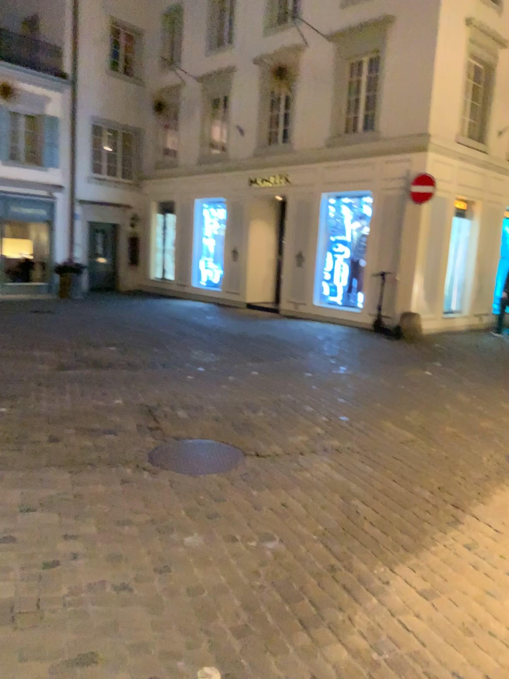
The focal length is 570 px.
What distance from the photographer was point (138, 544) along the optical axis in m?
2.91

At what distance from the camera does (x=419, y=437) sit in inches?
192

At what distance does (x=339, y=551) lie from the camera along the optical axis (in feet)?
9.64

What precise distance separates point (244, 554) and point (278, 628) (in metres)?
0.59

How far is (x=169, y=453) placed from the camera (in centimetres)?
432

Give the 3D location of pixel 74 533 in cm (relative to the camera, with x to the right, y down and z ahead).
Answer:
(-94, 106, 299)

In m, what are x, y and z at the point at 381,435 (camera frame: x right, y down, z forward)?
(1.11, 0.89, 4.93)

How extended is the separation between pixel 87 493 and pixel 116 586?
1.07 metres

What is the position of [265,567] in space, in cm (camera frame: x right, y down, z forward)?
(6, 114, 274)

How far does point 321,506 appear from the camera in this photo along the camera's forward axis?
3.50 meters

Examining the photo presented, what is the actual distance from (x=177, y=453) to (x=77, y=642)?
7.17 feet

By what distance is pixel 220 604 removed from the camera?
95.6 inches

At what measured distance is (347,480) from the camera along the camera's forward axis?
394 centimetres

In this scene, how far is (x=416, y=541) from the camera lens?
3.09 m

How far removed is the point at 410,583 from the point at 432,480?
140cm

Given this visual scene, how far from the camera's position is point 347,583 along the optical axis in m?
2.65
